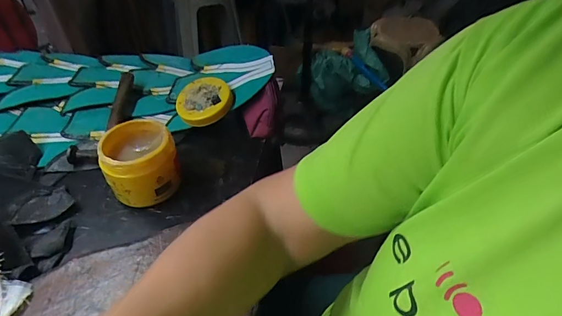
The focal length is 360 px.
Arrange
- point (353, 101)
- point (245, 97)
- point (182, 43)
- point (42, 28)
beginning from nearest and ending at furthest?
point (245, 97)
point (353, 101)
point (42, 28)
point (182, 43)

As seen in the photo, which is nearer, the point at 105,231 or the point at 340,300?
the point at 340,300

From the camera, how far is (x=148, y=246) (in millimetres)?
426

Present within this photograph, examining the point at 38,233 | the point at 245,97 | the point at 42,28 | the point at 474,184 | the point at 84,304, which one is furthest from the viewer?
the point at 42,28

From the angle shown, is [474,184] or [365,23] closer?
[474,184]

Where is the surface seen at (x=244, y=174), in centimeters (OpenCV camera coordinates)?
(-5.5, 2.5, 54.0)

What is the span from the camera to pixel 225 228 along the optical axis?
0.280 m

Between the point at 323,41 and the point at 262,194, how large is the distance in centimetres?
133.6

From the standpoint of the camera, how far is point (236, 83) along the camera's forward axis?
0.603 meters

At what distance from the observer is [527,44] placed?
0.188 m

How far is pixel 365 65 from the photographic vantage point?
136.1 cm

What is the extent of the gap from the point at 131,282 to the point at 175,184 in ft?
0.465

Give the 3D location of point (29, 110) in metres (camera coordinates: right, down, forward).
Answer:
(-0.450, -0.085, 0.645)

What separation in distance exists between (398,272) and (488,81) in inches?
5.05

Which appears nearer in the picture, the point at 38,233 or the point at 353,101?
the point at 38,233

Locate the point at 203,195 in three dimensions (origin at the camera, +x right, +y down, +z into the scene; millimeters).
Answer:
(-109, 52, 507)

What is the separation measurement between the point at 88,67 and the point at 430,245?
29.88 inches

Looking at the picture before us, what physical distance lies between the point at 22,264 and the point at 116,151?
164mm

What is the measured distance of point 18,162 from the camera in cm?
51.8

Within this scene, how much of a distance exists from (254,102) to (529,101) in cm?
42.8

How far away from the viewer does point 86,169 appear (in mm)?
543

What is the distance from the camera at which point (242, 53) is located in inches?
24.98

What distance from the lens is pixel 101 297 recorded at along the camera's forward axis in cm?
38.3
